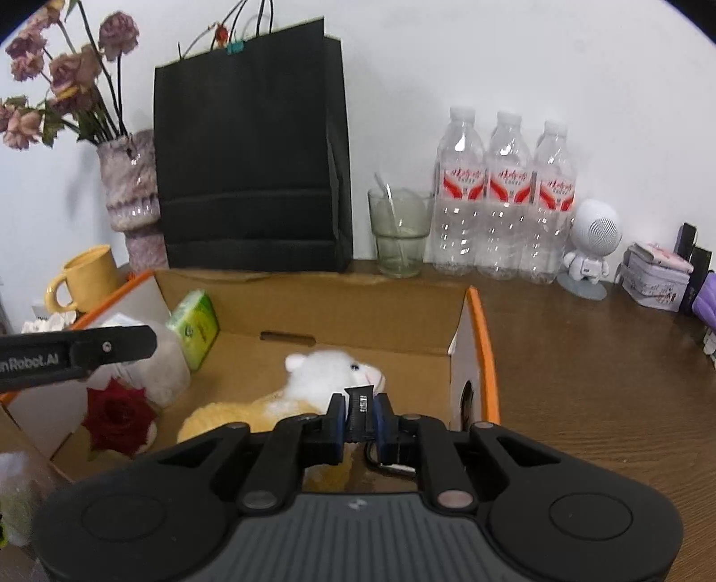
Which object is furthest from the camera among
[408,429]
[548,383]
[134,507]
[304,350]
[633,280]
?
[633,280]

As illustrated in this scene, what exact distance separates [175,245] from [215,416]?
347mm

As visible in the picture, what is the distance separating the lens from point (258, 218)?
1.234ft

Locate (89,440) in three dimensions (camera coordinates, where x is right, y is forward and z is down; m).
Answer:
(-0.195, 0.170, 0.085)

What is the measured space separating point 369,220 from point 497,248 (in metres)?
0.19

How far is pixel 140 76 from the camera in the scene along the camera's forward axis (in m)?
0.37

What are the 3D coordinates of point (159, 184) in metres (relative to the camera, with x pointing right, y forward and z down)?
(-0.273, 0.367, -0.189)

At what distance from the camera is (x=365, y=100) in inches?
14.99

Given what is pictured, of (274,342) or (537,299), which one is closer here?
(274,342)

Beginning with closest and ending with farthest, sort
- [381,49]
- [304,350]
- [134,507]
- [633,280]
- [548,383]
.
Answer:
[134,507], [548,383], [304,350], [381,49], [633,280]

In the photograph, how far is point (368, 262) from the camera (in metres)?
0.48

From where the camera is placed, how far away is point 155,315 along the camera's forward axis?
0.32m

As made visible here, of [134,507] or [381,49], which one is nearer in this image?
[134,507]

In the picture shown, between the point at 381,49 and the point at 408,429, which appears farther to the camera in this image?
the point at 381,49

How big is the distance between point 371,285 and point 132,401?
20.9 centimetres

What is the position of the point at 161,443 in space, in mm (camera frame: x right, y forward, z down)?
(-152, 211, 93)

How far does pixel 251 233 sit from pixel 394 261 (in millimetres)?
189

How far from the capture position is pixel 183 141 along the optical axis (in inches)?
13.22

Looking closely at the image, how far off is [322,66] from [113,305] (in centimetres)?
32.2

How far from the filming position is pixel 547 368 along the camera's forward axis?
275mm

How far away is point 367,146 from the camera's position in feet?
1.37

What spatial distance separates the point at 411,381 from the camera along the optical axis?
0.27 m

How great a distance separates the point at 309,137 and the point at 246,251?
166 millimetres
